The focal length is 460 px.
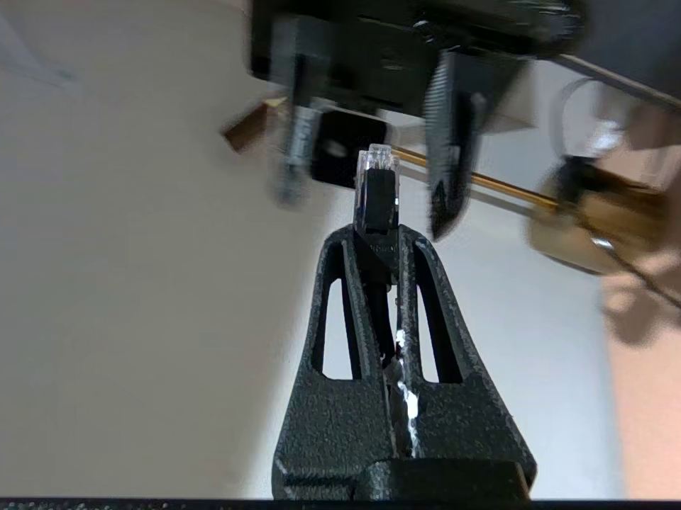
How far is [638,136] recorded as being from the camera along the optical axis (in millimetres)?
634

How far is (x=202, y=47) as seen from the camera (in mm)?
626

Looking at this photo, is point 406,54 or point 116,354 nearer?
point 406,54

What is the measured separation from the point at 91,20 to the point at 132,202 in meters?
0.29

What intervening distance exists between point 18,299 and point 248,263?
20.9cm

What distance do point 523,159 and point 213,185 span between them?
46.7 centimetres

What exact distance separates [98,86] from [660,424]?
72.1 centimetres

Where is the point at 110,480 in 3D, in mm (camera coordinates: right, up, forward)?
(-181, -178, 359)

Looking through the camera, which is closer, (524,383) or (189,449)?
(189,449)

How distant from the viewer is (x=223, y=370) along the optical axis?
0.43 meters

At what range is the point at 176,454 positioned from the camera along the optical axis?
38.1 centimetres

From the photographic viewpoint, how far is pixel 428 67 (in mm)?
186

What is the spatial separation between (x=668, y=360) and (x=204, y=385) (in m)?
0.47

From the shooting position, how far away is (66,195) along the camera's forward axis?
18.32 inches

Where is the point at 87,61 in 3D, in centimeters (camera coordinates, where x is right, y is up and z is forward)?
(-30.7, 23.5, 56.0)

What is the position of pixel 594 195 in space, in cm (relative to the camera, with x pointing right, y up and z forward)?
(29.4, 6.9, 53.6)

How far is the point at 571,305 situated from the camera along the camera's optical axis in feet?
1.91

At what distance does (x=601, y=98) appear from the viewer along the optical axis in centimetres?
71.4

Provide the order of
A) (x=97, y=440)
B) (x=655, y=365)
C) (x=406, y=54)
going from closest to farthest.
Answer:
(x=406, y=54) < (x=97, y=440) < (x=655, y=365)

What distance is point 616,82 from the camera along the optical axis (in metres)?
0.46

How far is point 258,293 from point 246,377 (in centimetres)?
8.8

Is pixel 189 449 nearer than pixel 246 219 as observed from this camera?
Yes

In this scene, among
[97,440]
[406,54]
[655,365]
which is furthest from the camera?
[655,365]
